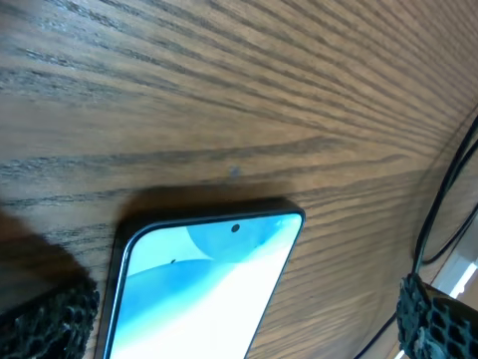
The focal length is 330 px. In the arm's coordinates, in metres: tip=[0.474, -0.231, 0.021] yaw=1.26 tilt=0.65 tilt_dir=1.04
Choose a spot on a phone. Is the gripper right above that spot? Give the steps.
Phone: pixel (199, 269)
Where the gripper would land: (209, 251)
Gap right in the image ≈ -0.004 m
Gap up in the image ≈ -0.007 m
Image right, in the arm's axes = (cos(yaw), sin(yaw)) = (cos(1.26), sin(1.26)) = (0.306, 0.952)
Image up, in the arm's axes = (-sin(yaw), cos(yaw)) = (-0.952, 0.306)
Move = gap right * image right + gap up * image up = -0.004 * (0.306, 0.952) + (-0.007) * (-0.952, 0.306) = (0.005, -0.006) m
Target = tip + move = (0.474, -0.231) + (0.005, -0.006) = (0.479, -0.237) m
Distance to move = sqrt(0.005^2 + (-0.006)^2) = 0.008 m
Lined up (within 0.02 m)? 0.008 < 0.02, so yes
